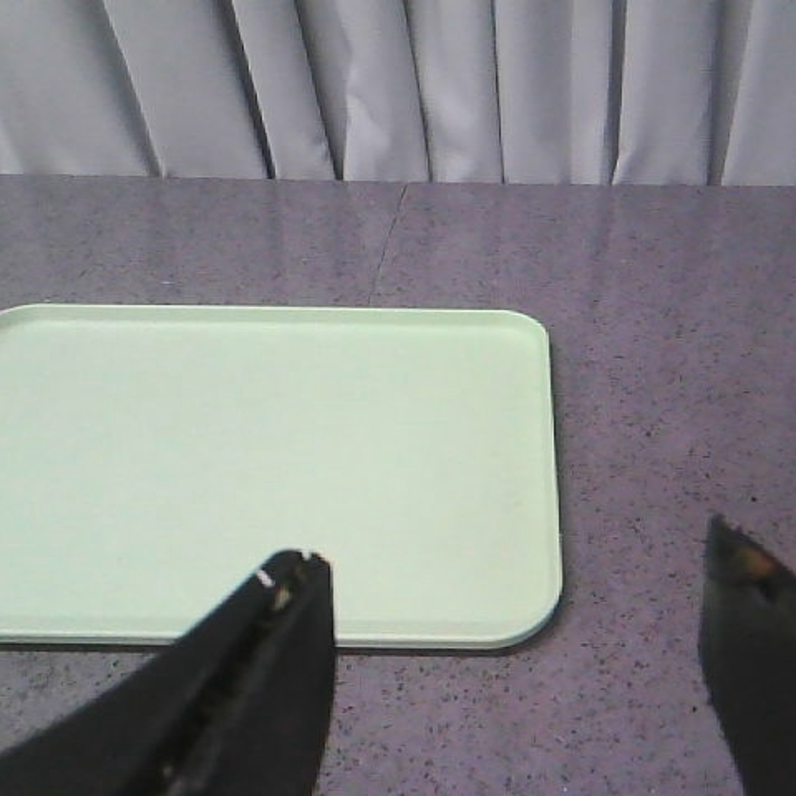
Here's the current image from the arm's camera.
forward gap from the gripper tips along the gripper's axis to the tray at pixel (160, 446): 32cm
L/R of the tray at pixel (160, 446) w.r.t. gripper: left
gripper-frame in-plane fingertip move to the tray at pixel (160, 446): 19cm left, 13cm down
